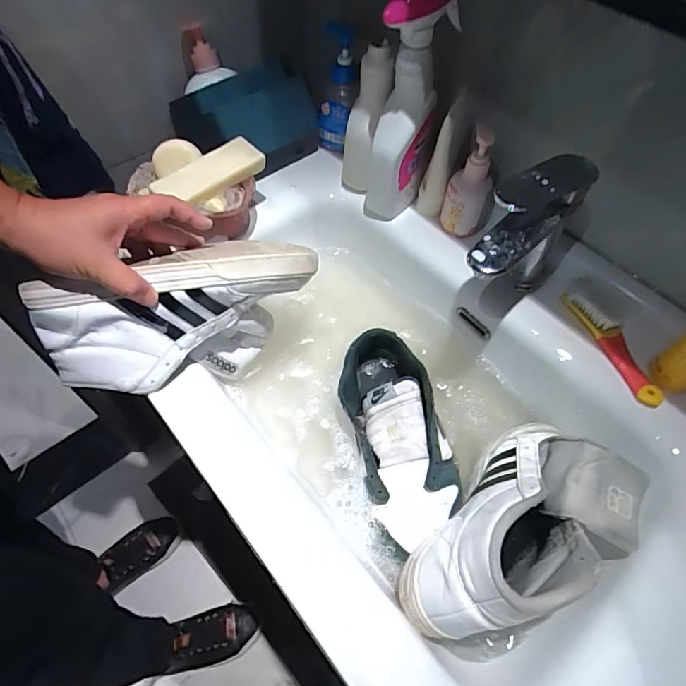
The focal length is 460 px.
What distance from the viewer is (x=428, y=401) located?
51.5 centimetres

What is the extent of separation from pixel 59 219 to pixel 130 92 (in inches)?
19.04

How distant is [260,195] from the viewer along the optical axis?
2.103 feet

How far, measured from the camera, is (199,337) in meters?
0.480

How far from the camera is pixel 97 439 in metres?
1.238

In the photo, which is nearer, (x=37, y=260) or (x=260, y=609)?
(x=37, y=260)

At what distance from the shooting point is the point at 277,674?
101.8cm

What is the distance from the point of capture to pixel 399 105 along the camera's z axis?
0.549 metres

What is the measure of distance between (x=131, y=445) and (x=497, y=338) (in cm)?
105.1

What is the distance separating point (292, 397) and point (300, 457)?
0.075 meters

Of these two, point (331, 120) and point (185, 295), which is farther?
point (331, 120)

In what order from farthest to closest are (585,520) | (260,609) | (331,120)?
(260,609) → (331,120) → (585,520)

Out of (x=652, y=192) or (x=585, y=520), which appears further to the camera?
(x=652, y=192)

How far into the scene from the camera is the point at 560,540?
0.429 m

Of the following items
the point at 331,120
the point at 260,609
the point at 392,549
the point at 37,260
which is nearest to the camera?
the point at 37,260

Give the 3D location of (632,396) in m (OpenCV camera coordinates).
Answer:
(0.312, 0.057, 0.513)

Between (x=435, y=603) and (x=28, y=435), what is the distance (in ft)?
4.237

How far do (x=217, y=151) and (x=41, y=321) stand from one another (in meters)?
0.283

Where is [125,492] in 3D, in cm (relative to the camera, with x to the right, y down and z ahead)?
(-56.8, 38.9, 120.5)

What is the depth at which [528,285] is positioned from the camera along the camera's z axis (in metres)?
0.578

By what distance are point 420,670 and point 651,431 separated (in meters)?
0.335

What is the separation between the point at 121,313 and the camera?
0.431 meters

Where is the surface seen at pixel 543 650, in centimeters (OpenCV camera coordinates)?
(17.1, 26.3, 41.1)
